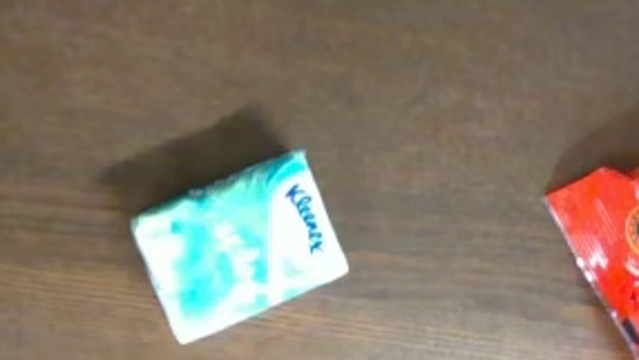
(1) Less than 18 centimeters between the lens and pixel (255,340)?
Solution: Nope
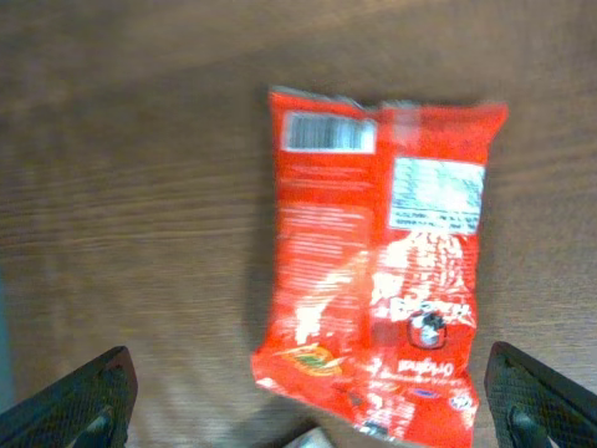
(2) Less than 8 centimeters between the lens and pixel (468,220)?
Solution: Nope
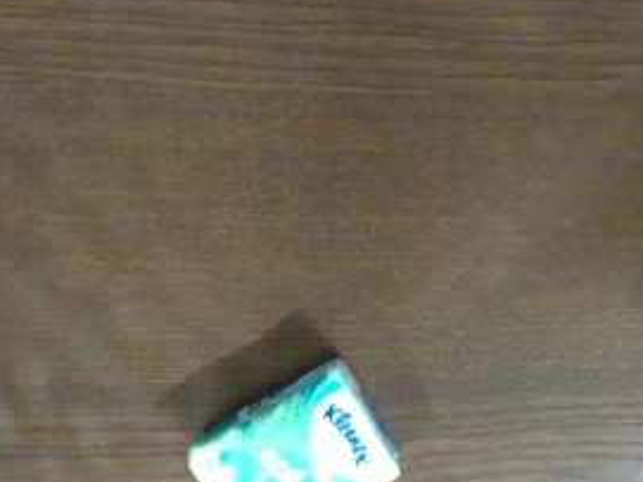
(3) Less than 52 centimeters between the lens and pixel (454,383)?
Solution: Yep
